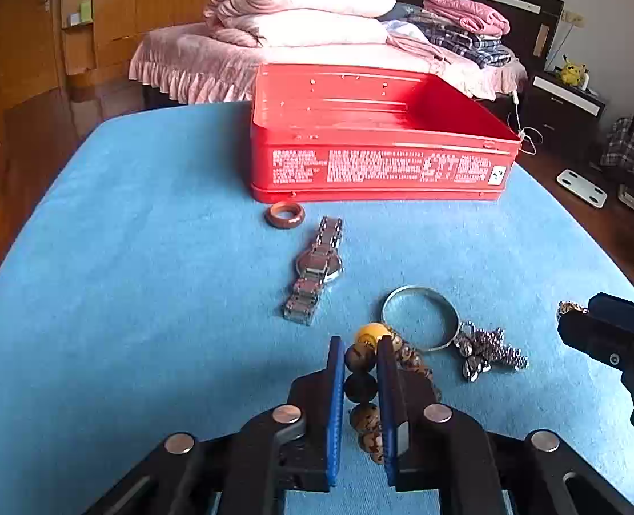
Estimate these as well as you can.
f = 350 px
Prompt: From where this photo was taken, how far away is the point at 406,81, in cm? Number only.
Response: 44.1

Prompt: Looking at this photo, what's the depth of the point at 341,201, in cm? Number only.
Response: 29.7

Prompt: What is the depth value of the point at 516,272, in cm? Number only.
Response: 24.4

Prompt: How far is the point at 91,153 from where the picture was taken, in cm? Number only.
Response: 35.4

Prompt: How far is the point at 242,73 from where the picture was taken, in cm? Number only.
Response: 100.7

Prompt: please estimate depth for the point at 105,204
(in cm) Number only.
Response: 28.1

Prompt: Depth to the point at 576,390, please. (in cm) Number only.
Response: 16.5

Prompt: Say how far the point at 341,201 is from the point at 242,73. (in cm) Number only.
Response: 93.5

